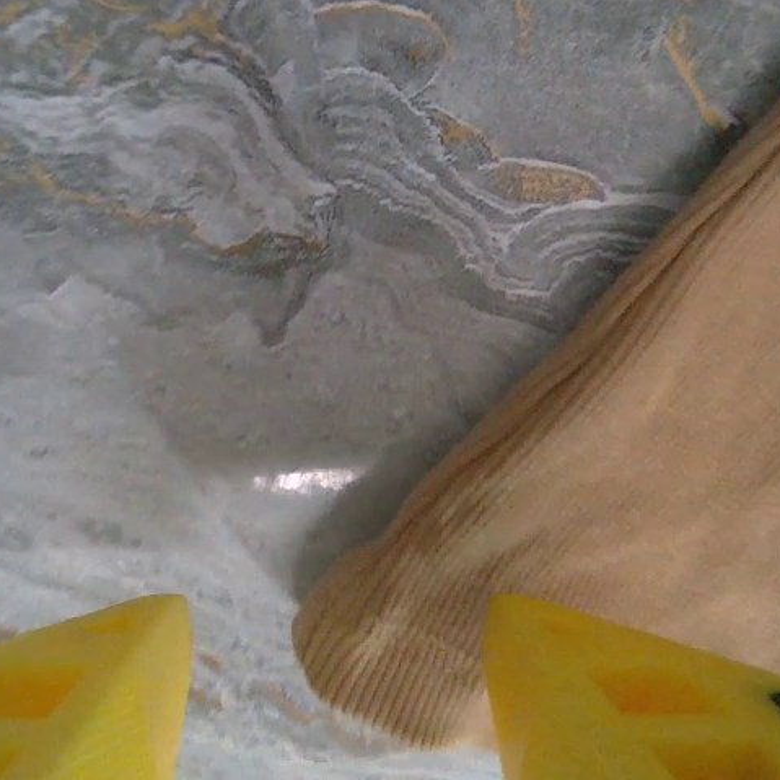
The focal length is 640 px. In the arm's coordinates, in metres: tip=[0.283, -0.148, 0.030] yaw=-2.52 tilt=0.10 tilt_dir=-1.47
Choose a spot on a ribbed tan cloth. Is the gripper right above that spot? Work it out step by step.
Ribbed tan cloth: pixel (650, 487)
Spot straight below the gripper: (333, 590)
Error right in the picture ≈ 0.052 m
Error up in the picture ≈ 0.013 m
Picture right, in the arm's axes = (cos(yaw), sin(yaw)) = (cos(-2.52), sin(-2.52)) = (-0.813, -0.582)
Picture up, in the arm's axes = (-sin(yaw), cos(yaw)) = (0.582, -0.813)
Move = error right * picture right + error up * picture up = 0.052 * (-0.813, -0.582) + 0.013 * (0.582, -0.813) = (-0.035, -0.041) m
New position = tip + move = (0.283, -0.148) + (-0.035, -0.041) = (0.248, -0.189) m
Distance to move = sqrt((-0.035)^2 + (-0.041)^2) = 0.054 m
Lined up (within 0.02 m)? 0.054 >= 0.02, so no
